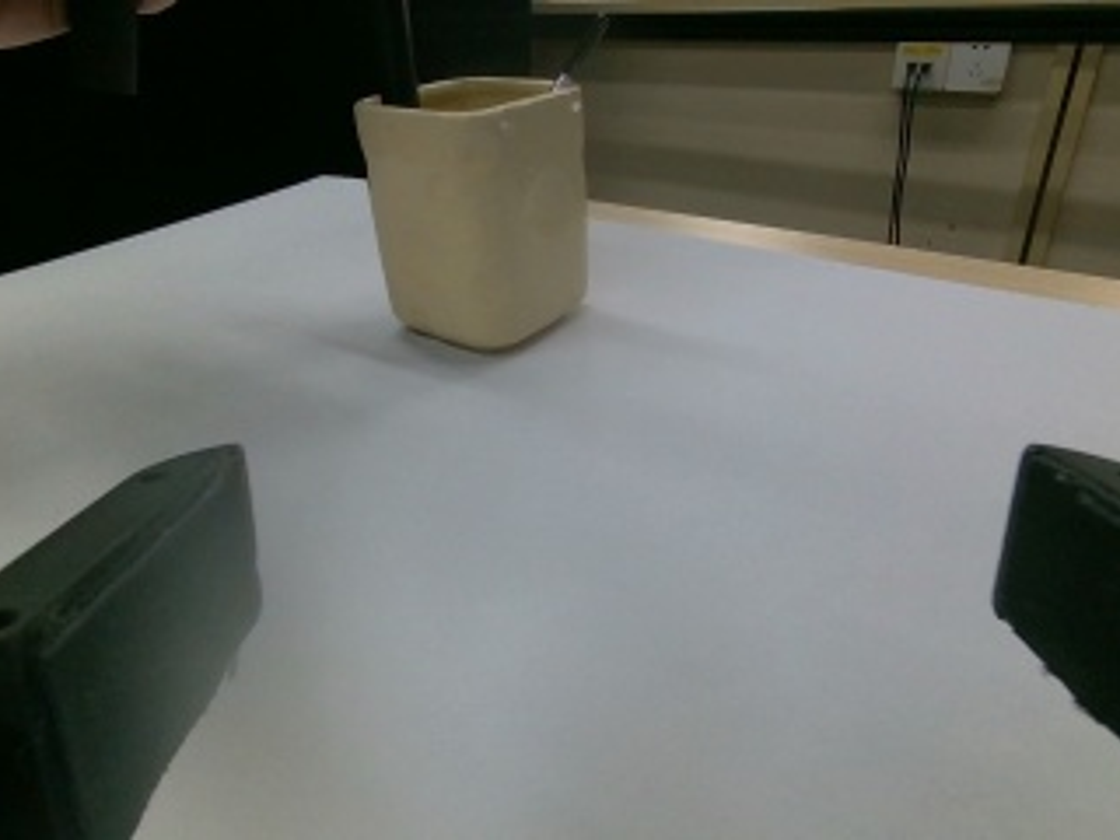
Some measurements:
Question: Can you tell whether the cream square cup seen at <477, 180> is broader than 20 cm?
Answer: no

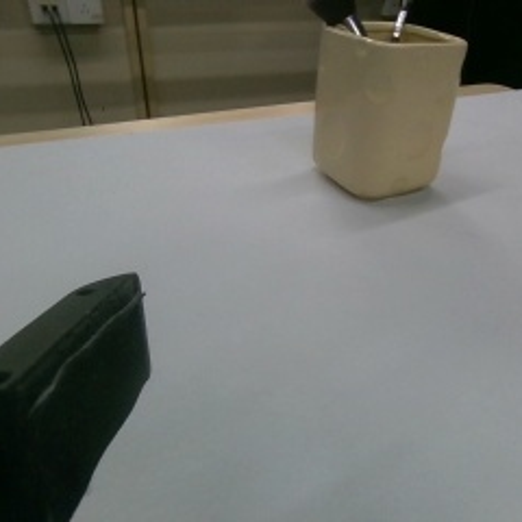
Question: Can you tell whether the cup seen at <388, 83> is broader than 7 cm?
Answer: yes

